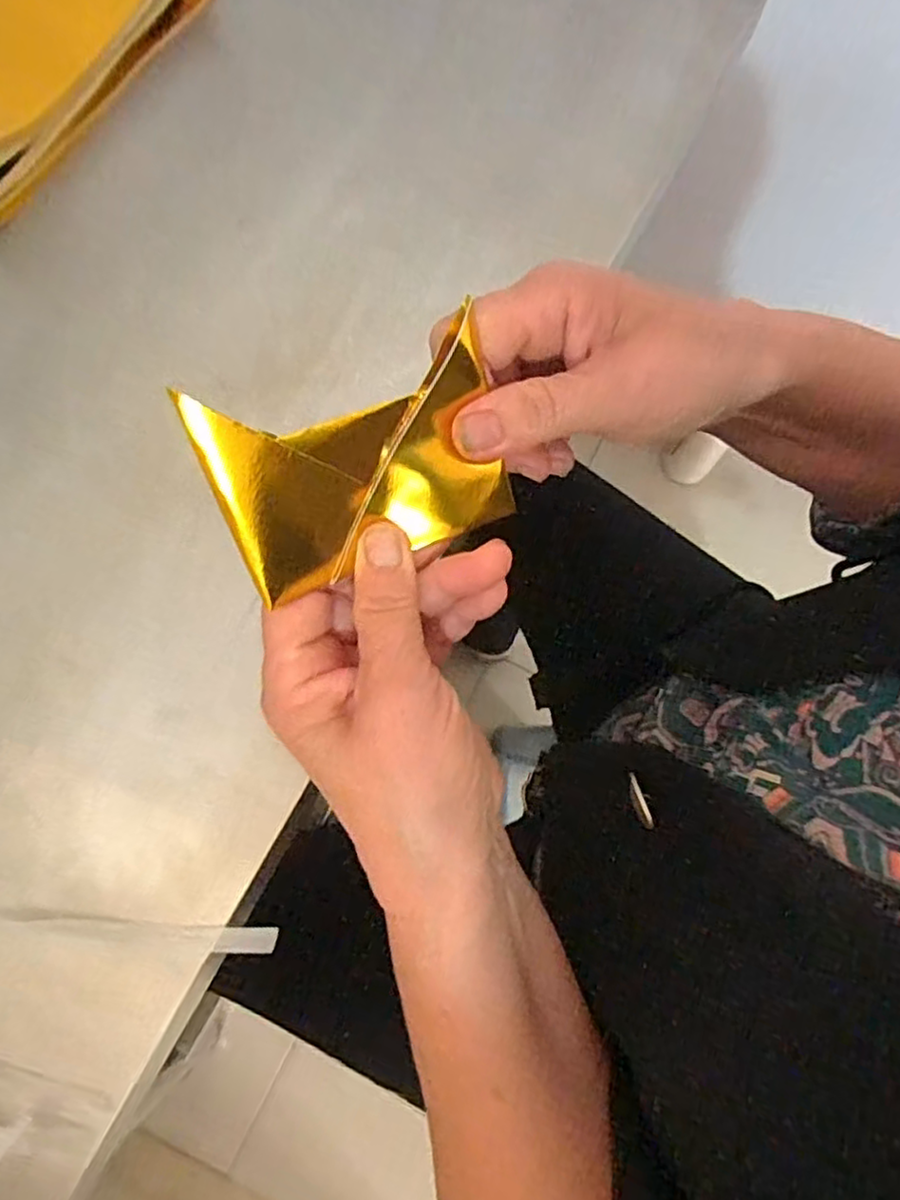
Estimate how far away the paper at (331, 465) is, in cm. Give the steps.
Edges: (202, 470), (489, 383)
True size ≈ 10.0 cm
Apparent size = √((489 − 202)² + (470 − 383)²) = 300 px
Focal length ≈ 680 px
Distance = focal length × true size ÷ apparent size = 680 × 10.0 ÷ 300 = 22.7 cm
